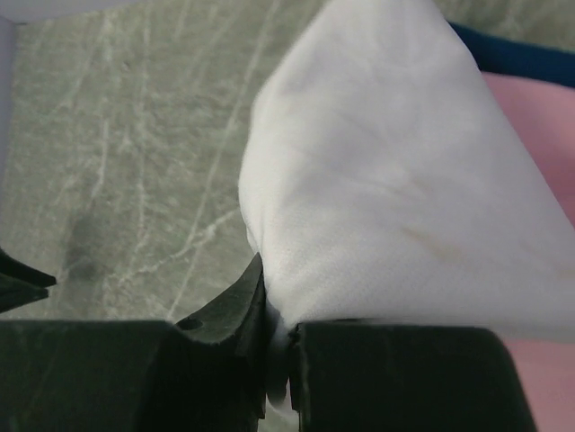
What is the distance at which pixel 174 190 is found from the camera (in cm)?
43.6

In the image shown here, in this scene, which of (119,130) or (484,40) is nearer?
(484,40)

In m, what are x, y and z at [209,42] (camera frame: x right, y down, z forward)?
(-0.097, -0.197, 0.403)

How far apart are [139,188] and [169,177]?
0.069m

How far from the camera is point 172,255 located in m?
0.438

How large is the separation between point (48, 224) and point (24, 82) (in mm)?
334

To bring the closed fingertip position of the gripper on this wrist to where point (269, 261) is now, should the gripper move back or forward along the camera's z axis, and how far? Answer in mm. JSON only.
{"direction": "back", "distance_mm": 39}

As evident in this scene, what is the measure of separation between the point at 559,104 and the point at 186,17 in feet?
1.353

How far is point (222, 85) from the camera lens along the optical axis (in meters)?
0.390

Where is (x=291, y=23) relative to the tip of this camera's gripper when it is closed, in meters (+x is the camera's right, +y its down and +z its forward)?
(0.002, -0.200, 0.186)

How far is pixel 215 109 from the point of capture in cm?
39.6

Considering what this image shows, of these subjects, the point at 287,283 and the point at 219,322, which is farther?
the point at 287,283

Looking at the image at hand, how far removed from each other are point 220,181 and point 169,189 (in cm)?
9.3

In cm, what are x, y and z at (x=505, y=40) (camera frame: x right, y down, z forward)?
(12.7, -10.5, 21.0)

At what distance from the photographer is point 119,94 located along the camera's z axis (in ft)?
1.704

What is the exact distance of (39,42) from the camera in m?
0.705

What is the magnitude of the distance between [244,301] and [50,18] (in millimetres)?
839

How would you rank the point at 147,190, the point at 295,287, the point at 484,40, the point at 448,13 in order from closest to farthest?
the point at 295,287
the point at 484,40
the point at 448,13
the point at 147,190

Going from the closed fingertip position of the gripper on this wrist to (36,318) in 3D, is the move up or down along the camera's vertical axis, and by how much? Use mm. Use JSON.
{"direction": "down", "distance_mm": 188}

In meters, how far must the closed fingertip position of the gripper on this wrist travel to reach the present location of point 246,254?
0.222

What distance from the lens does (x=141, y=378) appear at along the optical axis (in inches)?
1.21

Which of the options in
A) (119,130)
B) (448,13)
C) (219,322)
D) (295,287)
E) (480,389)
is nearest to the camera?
(480,389)

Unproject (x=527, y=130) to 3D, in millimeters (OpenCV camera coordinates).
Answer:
(117, -42, 176)

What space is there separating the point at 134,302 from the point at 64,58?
1.551ft

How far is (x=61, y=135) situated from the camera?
0.637 m

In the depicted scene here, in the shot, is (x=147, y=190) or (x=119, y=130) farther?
(x=119, y=130)

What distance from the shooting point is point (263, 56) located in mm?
356
